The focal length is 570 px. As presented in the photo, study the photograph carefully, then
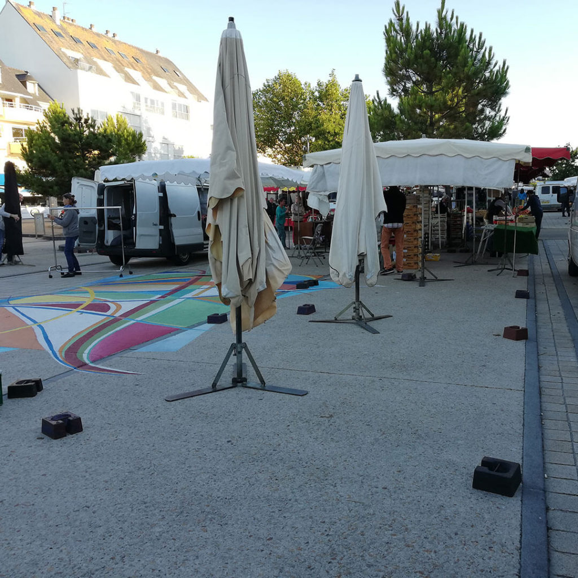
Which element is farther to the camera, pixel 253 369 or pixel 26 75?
pixel 26 75

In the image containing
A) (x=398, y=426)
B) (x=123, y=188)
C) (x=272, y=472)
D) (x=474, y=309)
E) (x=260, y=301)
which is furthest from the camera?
(x=123, y=188)

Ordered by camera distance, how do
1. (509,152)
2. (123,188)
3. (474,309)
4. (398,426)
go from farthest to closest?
1. (123,188)
2. (509,152)
3. (474,309)
4. (398,426)

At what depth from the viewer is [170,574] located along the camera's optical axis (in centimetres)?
247

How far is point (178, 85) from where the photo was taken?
62.9m

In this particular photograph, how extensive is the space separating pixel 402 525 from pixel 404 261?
10.7m

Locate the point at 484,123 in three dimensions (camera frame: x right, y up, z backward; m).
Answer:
(9.01, 7.61, -26.45)

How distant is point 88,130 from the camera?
30828 mm

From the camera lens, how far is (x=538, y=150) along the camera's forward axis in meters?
12.2

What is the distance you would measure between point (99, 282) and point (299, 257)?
545cm

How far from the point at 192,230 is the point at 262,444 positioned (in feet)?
39.2

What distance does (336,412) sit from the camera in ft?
14.2

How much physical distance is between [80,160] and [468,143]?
2503 centimetres

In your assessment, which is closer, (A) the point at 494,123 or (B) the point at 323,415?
(B) the point at 323,415

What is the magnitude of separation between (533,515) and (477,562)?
0.55 metres

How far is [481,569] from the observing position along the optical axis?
247cm

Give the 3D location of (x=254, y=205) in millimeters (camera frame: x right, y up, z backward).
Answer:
(-291, 708, -4883)

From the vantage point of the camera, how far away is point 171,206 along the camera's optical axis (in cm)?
1449

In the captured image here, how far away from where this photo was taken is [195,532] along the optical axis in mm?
2785

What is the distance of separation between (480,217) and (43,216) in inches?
806

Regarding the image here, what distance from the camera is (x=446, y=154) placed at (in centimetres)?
1038

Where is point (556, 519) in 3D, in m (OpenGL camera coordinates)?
(1.33, -1.15, -2.86)

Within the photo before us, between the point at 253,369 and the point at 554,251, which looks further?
the point at 554,251
